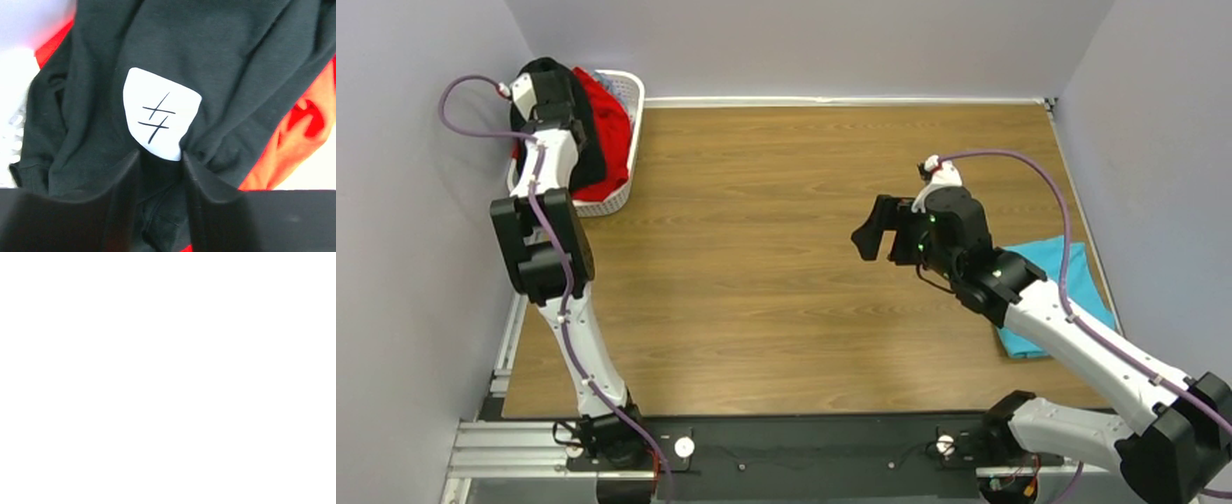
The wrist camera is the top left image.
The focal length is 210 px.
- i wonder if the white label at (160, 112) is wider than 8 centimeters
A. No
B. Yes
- A
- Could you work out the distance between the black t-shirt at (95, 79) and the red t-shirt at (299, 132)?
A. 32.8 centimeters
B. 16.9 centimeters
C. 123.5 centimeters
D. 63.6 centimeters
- B
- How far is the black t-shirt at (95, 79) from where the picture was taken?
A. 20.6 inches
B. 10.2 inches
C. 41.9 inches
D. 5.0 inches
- D
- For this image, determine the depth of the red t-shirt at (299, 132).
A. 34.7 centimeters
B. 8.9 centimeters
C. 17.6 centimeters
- C
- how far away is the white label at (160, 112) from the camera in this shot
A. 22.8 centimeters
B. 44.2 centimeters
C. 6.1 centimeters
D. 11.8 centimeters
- D
